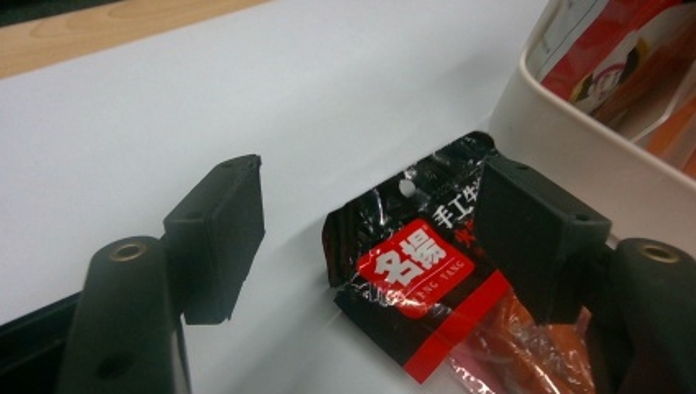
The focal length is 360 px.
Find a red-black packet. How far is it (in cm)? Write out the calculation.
Position in the image: (416, 279)
Edge pixels: (378, 185), (494, 301)
Span in pixels = sqrt((494 - 378)**2 + (301 - 185)**2) = 164 px
Actual span ~ 6.5 cm
Distance = focal length * actual span / span in pixels = 360 * 6.5 / 164 = 14.3 cm
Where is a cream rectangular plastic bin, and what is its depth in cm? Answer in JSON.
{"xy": [641, 192], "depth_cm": 15.8}
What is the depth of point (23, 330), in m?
0.059
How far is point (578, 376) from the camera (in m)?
0.118
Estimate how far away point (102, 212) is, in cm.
14.3
